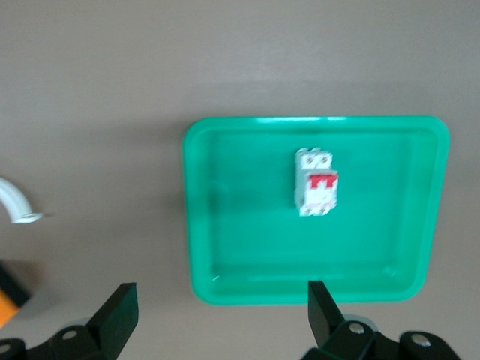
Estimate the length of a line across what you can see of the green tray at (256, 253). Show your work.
Real size ≈ 33.2 cm
Edges: (186, 211), (437, 209)
Apparent size = √((437 - 186)² + (211 - 209)²) = 251 px
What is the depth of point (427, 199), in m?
0.382
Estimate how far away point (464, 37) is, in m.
0.353
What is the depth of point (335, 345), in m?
0.094
